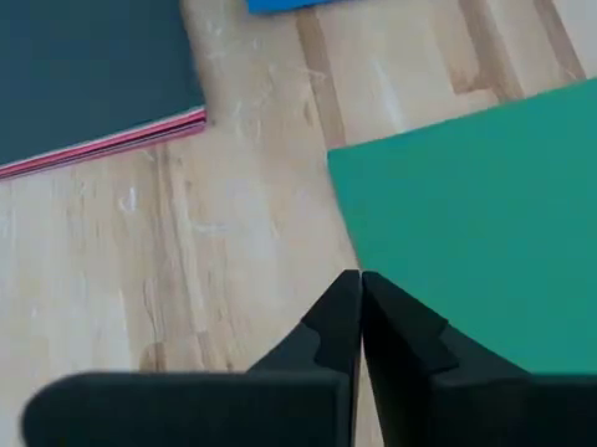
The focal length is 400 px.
Tell me the distance between the camera and the green sheet near (552,210). A rough figure will do. Answer: About 225 mm
Quick check: how far is the surface at (93,368) from the surface at (450,338)? A rough figure will do. Answer: About 213 mm
Depth reading at the surface at (450,338)? A rough figure will do. Answer: About 66 mm
Next: depth of the surface at (93,368) minus depth of the surface at (424,323). A rough figure will do. Answer: About 149 mm
Calculate the distance from the surface at (153,129) to the green sheet near (552,210). A rough figure will do. Answer: About 241 mm
How far does the surface at (505,219) lie from the point of view of this shot? A rough figure will do. Answer: About 226 mm
